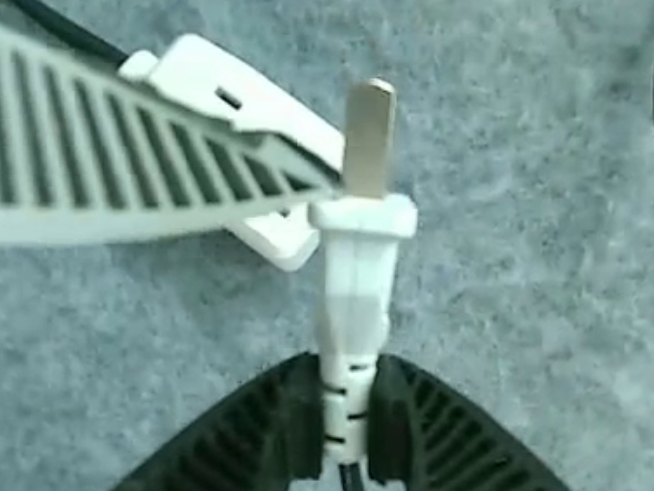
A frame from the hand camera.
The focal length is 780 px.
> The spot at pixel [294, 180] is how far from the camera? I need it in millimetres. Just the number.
94
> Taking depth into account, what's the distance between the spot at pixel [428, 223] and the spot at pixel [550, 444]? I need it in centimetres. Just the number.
6
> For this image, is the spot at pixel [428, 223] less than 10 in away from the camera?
yes
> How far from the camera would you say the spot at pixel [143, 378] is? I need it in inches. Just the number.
7
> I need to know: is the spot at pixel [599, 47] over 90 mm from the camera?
yes
